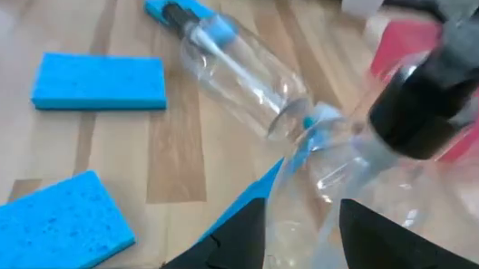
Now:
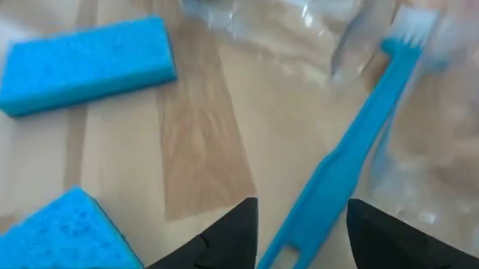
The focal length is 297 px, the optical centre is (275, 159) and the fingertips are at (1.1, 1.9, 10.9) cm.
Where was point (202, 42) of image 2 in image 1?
[189, 86]
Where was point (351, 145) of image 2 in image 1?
[268, 181]
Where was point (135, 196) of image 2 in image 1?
[126, 184]
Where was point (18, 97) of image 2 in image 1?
[49, 97]
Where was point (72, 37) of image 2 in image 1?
[92, 59]
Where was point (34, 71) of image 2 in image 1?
[62, 80]
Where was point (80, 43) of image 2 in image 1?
[98, 67]
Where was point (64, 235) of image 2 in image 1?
[79, 200]
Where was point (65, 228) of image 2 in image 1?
[83, 196]
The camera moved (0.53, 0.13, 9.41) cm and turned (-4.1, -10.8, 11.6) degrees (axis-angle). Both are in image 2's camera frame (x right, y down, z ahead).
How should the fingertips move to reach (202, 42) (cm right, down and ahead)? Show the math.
In image 1: (189, 86)
Lens distortion: small
With the camera's turn undone = (189, 86) rotated by (4.1, 10.8, -11.6) degrees = (231, 80)
Shift in y = 80 − 42 = 38 px
Pixels from centre = 80 − 159 = -79 px
Depth = (focal length × move down − pixels from centre × move ahead) / shift = (297 × 0.13 − (-79) × 9.41) / 38 = (38.61 − (-743.39)) / 38 = 782 / 38 = 20.6 cm
Right of the camera = (x − centre x) × depth / focal length = (202 − 275) × 20.6 / 297 = -5.1 cm
Down from the camera = (y − centre y) × depth / focal length = (42 − 159) × 20.6 / 297 = -8.1 cm
Offset = (right, down, depth) − fingertips = (-5.1, -8.1, 20.6) − (1.1, 1.9, 10.9) = (-6.2, -10.0, 9.7) cm
Between the fingers? no
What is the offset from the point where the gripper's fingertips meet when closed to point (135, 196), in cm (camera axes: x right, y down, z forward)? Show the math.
In image 1: (126, 184)
Lens distortion: small
With the camera's turn undone = (126, 184) rotated by (4.1, 10.8, -11.6) degrees = (196, 184)
Shift in x = 196 − 135 = 61 px
Pixels from centre = 196 − 275 = -79 px
Depth = (focal length × move right − pixels from centre × move ahead) / shift = (297 × 0.53 − (-79) × 9.41) / 61 = (157.41 − (-743.39)) / 61 = 900.8 / 61 = 14.8 cm
Right of the camera = (x − centre x) × depth / focal length = (135 − 275) × 14.8 / 297 = -7.0 cm
Down from the camera = (y − centre y) × depth / focal length = (196 − 159) × 14.8 / 297 = 1.8 cm
Offset = (right, down, depth) − fingertips = (-7.0, 1.8, 14.8) − (1.1, 1.9, 10.9) = (-8.1, -0.1, 3.9) cm
Between the fingers? no
